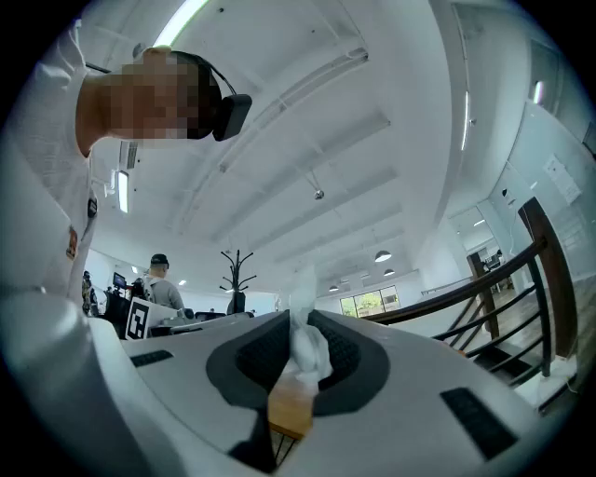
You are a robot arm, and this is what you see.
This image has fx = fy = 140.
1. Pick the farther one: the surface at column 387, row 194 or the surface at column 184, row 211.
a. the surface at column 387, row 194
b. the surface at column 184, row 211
a
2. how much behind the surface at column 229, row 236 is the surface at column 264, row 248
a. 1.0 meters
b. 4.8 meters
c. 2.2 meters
a
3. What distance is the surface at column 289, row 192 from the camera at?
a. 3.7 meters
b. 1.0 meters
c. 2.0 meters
a
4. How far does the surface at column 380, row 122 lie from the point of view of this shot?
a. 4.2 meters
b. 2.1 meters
b
